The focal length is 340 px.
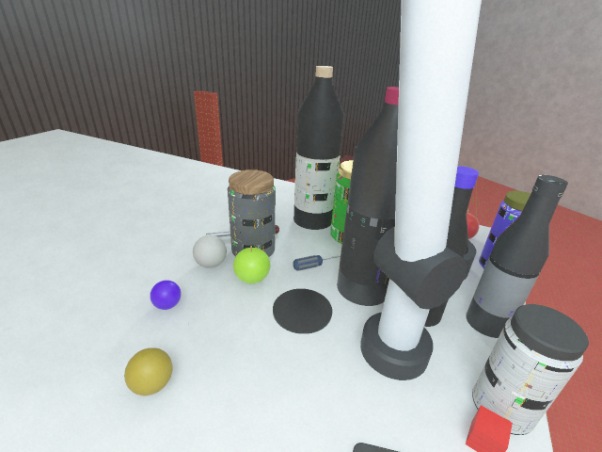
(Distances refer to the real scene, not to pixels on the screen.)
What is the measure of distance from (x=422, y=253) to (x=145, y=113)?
2400 millimetres

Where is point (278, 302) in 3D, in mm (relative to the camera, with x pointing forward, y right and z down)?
(516, -34, 118)

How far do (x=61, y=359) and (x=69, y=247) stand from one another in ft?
0.89

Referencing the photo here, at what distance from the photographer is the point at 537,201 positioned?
39.5 cm

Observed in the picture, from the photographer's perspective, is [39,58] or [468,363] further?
[39,58]

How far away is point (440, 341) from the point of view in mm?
471

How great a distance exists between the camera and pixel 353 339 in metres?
0.47

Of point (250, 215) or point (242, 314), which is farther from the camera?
point (250, 215)

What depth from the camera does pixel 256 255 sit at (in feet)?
1.75

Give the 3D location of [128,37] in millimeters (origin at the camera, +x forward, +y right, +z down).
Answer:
(2035, -1047, -1144)

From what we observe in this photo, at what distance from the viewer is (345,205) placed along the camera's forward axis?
0.62 metres

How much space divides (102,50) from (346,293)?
7.351 ft

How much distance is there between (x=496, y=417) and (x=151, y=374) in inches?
14.38

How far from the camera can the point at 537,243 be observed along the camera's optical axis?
406 mm

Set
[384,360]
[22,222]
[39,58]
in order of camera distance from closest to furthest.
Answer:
[384,360], [22,222], [39,58]

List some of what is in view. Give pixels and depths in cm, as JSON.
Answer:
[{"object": "ball", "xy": [166, 295], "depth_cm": 47.5}, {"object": "jar", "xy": [530, 365], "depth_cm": 31.4}, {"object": "coaster", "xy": [302, 311], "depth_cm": 50.2}]

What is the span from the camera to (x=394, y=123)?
0.40 metres

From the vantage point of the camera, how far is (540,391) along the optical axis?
1.052 feet
